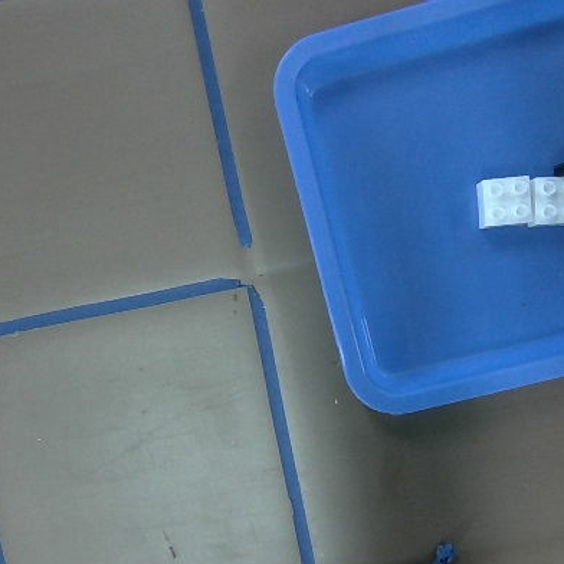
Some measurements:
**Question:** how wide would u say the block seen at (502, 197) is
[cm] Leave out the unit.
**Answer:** 3.5

